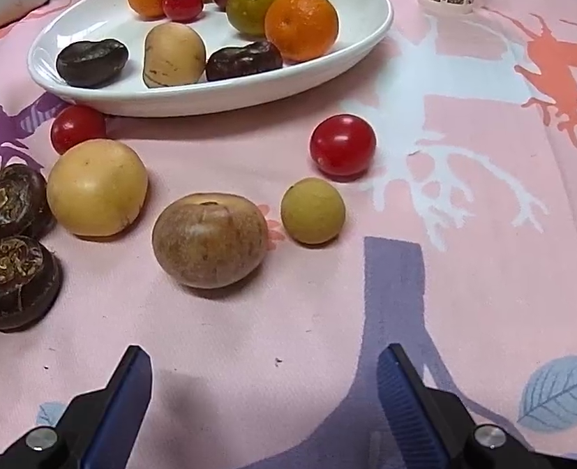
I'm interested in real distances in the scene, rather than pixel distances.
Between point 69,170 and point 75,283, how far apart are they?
4.7cm

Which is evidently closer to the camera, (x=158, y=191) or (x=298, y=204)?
(x=298, y=204)

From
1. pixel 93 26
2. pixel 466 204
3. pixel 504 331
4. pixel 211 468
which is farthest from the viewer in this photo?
pixel 93 26

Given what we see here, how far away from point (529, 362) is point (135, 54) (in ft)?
0.972

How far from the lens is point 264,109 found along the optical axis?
22.9 cm

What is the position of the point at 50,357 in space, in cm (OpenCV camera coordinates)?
(-9.0, 4.7, 14.0)

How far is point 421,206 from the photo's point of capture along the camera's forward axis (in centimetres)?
18.2

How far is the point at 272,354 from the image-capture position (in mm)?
142

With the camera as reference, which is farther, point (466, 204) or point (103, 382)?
point (466, 204)

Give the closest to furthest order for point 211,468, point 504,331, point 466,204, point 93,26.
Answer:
point 211,468 < point 504,331 < point 466,204 < point 93,26

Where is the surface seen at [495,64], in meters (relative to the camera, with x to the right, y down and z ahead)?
(0.142, -0.116, 0.253)

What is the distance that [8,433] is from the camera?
12.0cm

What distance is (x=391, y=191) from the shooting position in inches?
7.42

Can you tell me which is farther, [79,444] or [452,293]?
[452,293]

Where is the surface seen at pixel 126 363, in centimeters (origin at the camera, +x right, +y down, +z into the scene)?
(-4.2, 3.3, 10.2)

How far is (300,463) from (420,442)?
50mm

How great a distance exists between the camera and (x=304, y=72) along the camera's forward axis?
0.646 feet

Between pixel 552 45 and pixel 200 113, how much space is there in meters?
0.283

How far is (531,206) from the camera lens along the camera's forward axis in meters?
0.176

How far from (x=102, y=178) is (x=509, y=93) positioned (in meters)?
0.233

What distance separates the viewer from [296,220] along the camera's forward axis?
163mm

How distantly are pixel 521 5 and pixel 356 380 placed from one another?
16.14 inches

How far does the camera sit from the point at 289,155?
0.678ft
